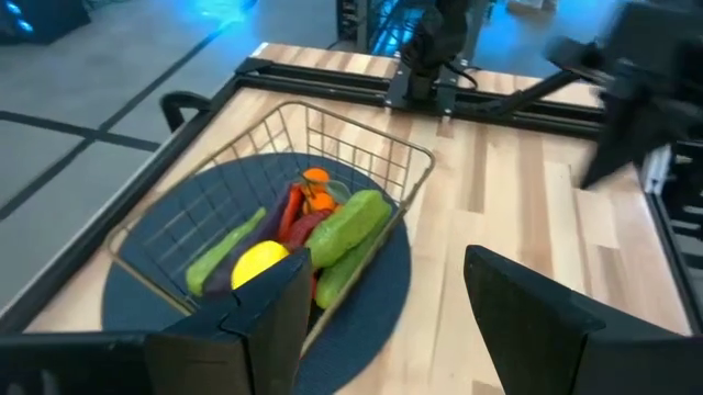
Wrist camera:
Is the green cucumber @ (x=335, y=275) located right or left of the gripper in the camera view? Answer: left
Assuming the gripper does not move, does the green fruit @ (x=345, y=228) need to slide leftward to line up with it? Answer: no
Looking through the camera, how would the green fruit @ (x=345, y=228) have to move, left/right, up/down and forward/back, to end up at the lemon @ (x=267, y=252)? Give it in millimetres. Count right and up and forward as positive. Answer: [-81, -23, -27]
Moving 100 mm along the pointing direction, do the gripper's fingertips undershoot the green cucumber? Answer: yes
